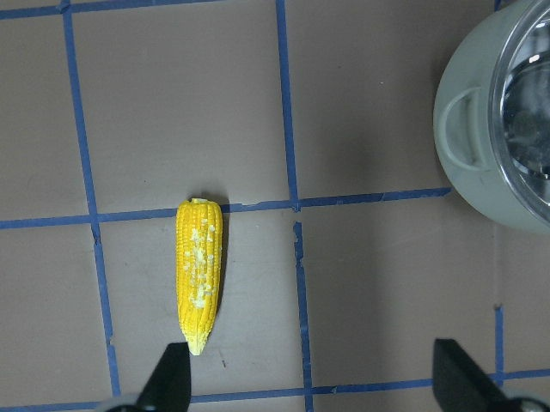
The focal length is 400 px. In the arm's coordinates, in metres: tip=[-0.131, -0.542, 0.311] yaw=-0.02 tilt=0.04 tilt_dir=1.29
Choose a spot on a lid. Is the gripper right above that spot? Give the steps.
Lid: at (520, 99)
Going straight down, the gripper lands at: (287, 236)
Offset right in the image ≈ 0.244 m
Offset up in the image ≈ 0.147 m
Image right, in the arm's axes = (cos(yaw), sin(yaw)) = (cos(-0.02), sin(-0.02)) = (1.000, -0.020)
Image up, in the arm's axes = (-sin(yaw), cos(yaw)) = (0.020, 1.000)
Move = offset right × image right + offset up × image up = 0.244 × (1.000, -0.020) + 0.147 × (0.020, 1.000) = (0.247, 0.142) m
Goal = tip + move = (-0.131, -0.542) + (0.247, 0.142) = (0.116, -0.400) m
Length of the move = √(0.247² + 0.142²) = 0.285 m
Lined up (within 0.02 m)? 0.285 ≥ 0.02, so no
